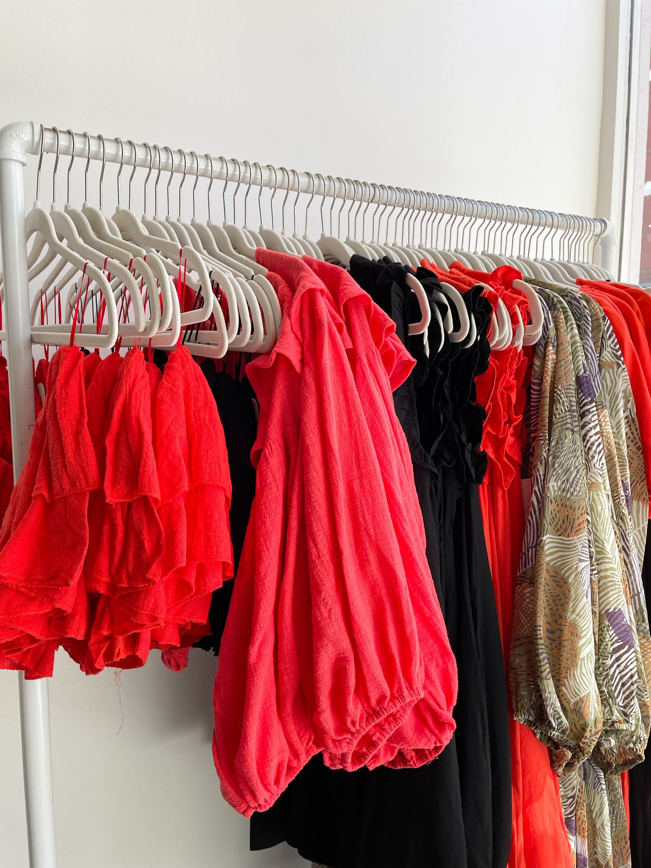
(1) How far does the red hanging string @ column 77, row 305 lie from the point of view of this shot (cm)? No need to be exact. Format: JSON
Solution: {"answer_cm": 103}
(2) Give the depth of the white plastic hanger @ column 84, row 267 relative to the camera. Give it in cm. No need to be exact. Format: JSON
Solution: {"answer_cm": 100}
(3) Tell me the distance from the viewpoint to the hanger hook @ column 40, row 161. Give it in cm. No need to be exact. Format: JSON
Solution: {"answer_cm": 111}
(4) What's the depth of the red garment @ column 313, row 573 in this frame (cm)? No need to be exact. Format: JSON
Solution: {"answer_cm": 102}
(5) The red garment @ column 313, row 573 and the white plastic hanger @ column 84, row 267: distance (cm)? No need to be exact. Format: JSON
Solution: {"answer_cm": 38}
